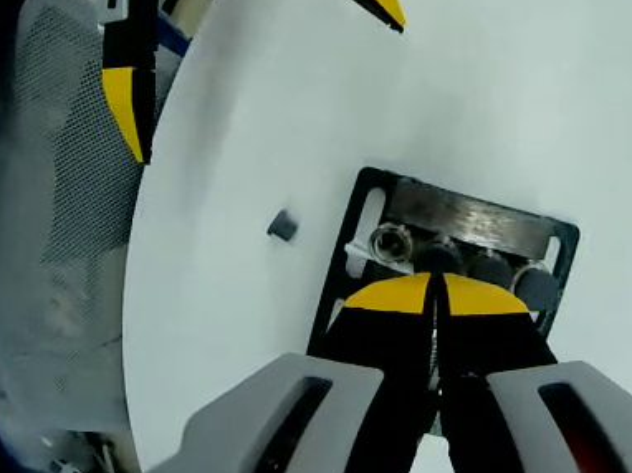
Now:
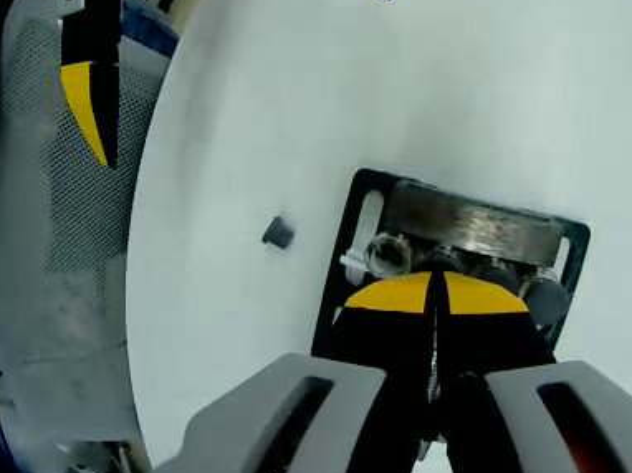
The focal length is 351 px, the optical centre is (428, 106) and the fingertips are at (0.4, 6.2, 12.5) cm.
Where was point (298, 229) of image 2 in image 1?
[302, 222]
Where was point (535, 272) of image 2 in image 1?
[527, 263]
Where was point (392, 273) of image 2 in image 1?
[393, 261]
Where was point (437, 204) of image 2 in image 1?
[437, 198]
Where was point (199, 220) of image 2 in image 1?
[205, 214]
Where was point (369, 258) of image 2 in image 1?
[372, 247]
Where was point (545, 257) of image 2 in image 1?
[536, 249]
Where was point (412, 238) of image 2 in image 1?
[413, 229]
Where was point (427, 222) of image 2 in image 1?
[427, 214]
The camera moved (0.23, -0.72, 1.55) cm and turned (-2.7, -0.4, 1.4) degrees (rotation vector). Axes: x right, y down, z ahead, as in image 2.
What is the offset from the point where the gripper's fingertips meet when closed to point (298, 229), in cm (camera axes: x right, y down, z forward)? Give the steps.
Match in image 1: (302, 222)
Lens distortion: too large to triangulate
Estimated depth: about 18.9 cm
Right of the camera: about -7.7 cm
Down from the camera: about 7.3 cm
Offset = (right, down, depth) - fingertips = (-7.7, 7.3, 18.9) - (0.4, 6.2, 12.5) = (-8.1, 1.1, 6.4) cm
Would the fingertips close on that exact spot? no
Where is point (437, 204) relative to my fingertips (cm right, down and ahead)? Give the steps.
Match in image 1: (437, 198)
Lens distortion: small
Without the rotation = (437, 198) rotated by (2.7, 0.4, -1.4) degrees = (441, 180)
Disparity in y = 180 - 204 = -24 px
Pixels from centre = 180 - 106 = 74 px
Depth = (focal length * move down - pixels from centre * move ahead) / disparity = (351 * (-0.72) - 74 * 1.55) / (-24) = (-252.72 - 114.7) / (-24) = -367.42 / (-24) = 15.3 cm
Right of the camera = (x - centre x) * depth / focal length = (437 - 428) * 15.3 / 351 = 0.4 cm
Down from the camera = (y - centre y) * depth / focal length = (204 - 106) * 15.3 / 351 = 4.3 cm
Offset = (right, down, depth) - fingertips = (0.4, 4.3, 15.3) - (0.4, 6.2, 12.5) = (0.0, -1.9, 2.8) cm
Would the fingertips close on that exact spot? no
